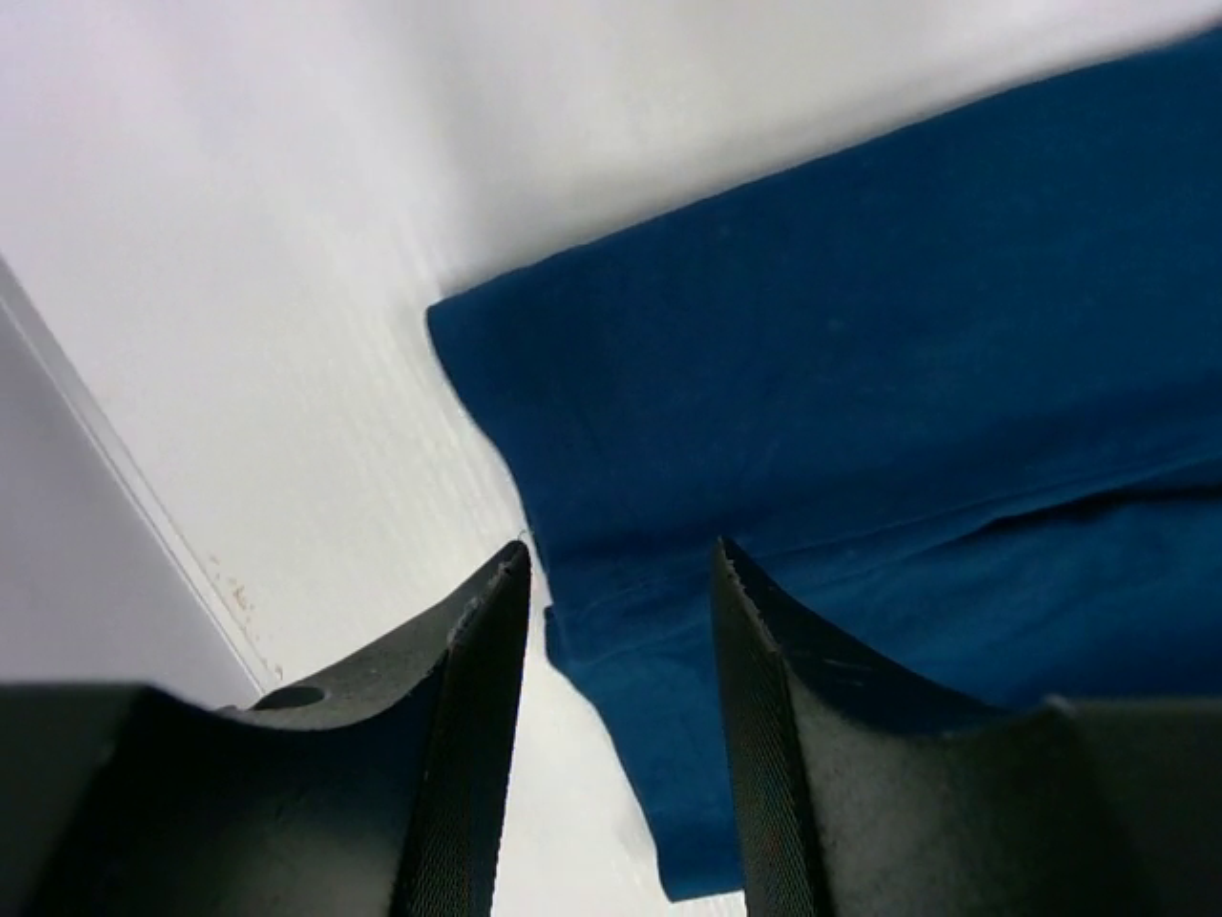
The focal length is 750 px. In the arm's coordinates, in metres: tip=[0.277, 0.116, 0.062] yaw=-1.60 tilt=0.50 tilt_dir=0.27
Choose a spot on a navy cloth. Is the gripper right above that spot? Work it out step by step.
Navy cloth: at (913, 363)
Where the gripper would land: (645, 460)
Offset right in the picture: about 0.063 m
Offset up in the picture: about 0.028 m
Picture right, in the arm's axes = (cos(yaw), sin(yaw)) = (cos(-1.60), sin(-1.60)) = (-0.029, -1.000)
Picture up, in the arm's axes = (-sin(yaw), cos(yaw)) = (1.000, -0.029)
Move = offset right * picture right + offset up * picture up = 0.063 * (-0.029, -1.000) + 0.028 * (1.000, -0.029) = (0.026, -0.064) m
New position = tip + move = (0.277, 0.116) + (0.026, -0.064) = (0.303, 0.052) m
Distance to move = sqrt(0.026^2 + (-0.064)^2) = 0.069 m
Lined up (within 0.02 m)? 0.069 >= 0.02, so no
